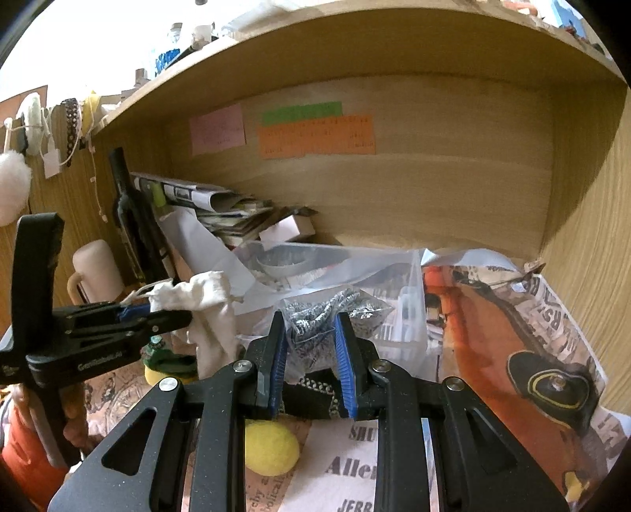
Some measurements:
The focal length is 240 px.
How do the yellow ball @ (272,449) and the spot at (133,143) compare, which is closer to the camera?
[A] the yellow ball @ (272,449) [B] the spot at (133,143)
[A] the yellow ball @ (272,449)
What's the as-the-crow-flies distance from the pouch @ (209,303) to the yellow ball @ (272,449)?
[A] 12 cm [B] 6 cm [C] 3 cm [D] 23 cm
[A] 12 cm
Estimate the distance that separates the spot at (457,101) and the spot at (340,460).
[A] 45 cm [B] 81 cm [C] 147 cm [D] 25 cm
[A] 45 cm
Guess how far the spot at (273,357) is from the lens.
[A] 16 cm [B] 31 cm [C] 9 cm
[C] 9 cm
